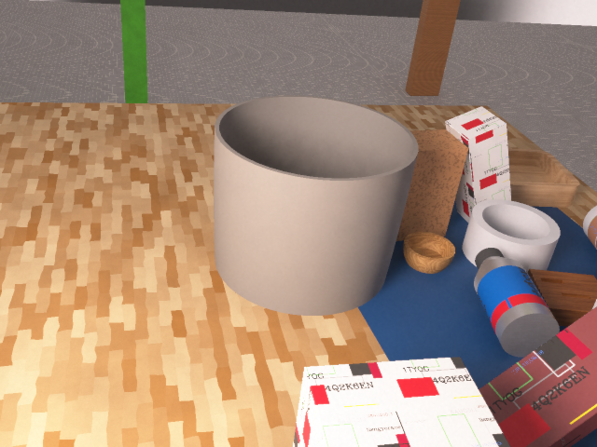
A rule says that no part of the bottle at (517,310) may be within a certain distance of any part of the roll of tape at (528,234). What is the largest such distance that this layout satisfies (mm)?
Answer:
6
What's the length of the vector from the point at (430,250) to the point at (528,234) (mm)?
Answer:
128
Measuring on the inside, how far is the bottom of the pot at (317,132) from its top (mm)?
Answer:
150
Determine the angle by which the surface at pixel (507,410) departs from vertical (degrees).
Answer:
56
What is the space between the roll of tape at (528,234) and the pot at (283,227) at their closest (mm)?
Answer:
99
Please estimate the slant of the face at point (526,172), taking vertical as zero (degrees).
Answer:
90
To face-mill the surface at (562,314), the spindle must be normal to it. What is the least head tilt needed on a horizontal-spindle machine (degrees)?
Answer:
1
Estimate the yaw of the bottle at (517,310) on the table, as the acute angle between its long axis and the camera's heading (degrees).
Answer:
7
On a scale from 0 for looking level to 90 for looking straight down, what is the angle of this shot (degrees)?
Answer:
32
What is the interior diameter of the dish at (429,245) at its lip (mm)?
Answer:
49
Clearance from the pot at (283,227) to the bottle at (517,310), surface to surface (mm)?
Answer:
87
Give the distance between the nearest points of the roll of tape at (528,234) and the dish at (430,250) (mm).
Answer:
25
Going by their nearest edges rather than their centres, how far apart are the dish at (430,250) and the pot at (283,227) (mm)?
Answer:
19
